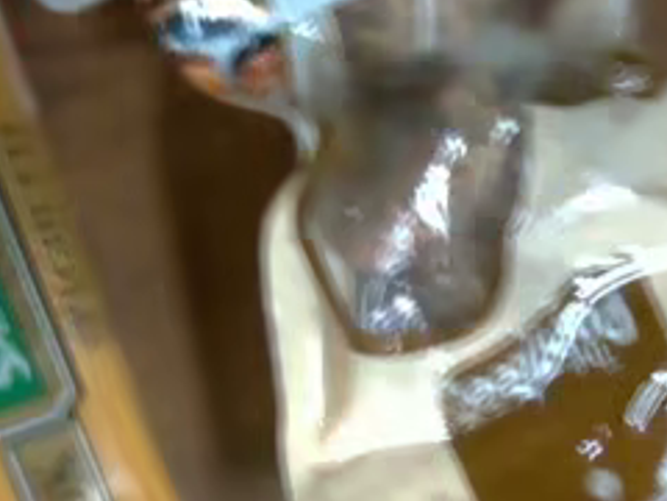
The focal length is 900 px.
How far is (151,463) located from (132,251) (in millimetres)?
56

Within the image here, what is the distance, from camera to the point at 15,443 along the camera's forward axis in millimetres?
211

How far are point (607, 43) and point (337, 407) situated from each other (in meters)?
0.116

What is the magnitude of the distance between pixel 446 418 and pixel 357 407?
0.081ft

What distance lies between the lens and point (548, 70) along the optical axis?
22.7 cm

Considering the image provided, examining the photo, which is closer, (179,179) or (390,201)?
(390,201)

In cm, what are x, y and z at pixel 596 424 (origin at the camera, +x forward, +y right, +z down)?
(23.7, 7.1, 4.7)

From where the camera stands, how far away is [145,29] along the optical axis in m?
0.244

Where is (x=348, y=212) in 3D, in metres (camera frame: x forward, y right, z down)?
(0.210, 0.004, -0.008)

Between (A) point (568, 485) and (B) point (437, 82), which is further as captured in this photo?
(A) point (568, 485)

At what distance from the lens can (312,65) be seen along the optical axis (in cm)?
21.4

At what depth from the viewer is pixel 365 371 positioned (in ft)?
0.715

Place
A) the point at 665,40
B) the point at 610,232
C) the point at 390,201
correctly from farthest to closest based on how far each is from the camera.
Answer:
the point at 665,40 → the point at 610,232 → the point at 390,201

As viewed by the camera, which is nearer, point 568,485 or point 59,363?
point 59,363

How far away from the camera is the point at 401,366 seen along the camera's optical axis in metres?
0.219

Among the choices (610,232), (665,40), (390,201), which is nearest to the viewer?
(390,201)

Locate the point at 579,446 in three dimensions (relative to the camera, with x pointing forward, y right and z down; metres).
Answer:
(0.236, 0.067, 0.053)

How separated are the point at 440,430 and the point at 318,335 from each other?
4.2 cm

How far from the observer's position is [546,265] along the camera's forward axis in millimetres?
231

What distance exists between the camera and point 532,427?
0.771 ft

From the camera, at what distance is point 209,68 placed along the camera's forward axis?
0.213 metres

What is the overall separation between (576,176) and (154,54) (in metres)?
0.114

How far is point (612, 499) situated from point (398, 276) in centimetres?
8.9
